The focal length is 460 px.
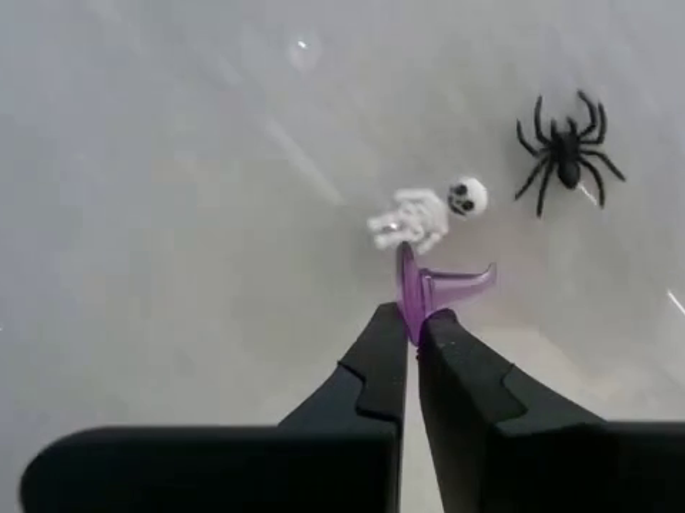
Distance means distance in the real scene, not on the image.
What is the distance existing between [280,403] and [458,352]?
0.329 feet

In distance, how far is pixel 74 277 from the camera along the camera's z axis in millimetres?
178

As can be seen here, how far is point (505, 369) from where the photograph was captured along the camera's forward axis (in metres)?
0.07

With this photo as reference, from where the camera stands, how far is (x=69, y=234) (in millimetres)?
176

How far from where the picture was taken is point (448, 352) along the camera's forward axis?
0.264 feet

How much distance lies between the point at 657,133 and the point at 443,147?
5.8cm

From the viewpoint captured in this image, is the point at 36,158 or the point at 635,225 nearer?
the point at 635,225

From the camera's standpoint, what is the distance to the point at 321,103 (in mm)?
144

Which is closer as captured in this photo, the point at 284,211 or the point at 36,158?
the point at 284,211

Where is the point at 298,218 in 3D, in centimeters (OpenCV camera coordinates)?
(-1.4, -1.2, 15.1)

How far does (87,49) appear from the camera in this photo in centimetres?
16.1

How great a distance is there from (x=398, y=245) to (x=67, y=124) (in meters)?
0.12

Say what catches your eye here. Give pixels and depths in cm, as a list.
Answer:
- purple trinket (435,289): 14.1 cm

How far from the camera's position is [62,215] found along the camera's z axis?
0.574 ft

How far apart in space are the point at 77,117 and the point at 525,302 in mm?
162

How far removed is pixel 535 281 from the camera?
0.14m

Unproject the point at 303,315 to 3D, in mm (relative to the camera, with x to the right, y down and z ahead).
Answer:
(-13, 20, 157)
